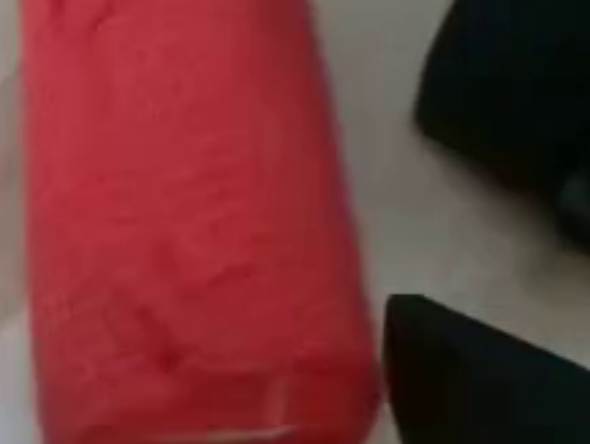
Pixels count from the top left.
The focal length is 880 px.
<question>What's the distance to the point at (392, 159) from the camera position? (in m) A rough figure will do.</question>
<answer>0.15</answer>
<question>Find the depth of the point at (392, 164). (in m) A rough figure will do.</question>
<answer>0.15</answer>
<question>What distance separates the point at (36, 265) from the camera? (in m) A rough figure will do.</question>
<answer>0.10</answer>
<question>Find out if the red roll located at (175, 118) is farther than 0.2 m from the camera
(yes/no)</question>
<answer>No</answer>
<question>Quick one: depth of the point at (159, 9)? (in m) A rough figure will do.</question>
<answer>0.10</answer>
<question>If you stretched a string from the point at (36, 265) straight to the point at (324, 442), how long would it be? (in m) A rough figure will do.</question>
<answer>0.04</answer>
<question>How far from the point at (191, 320) is the point at (159, 9)? (in m) A rough figure will do.</question>
<answer>0.04</answer>
<question>Report the depth value at the point at (324, 442). (in m) A rough figure will do.</question>
<answer>0.10</answer>
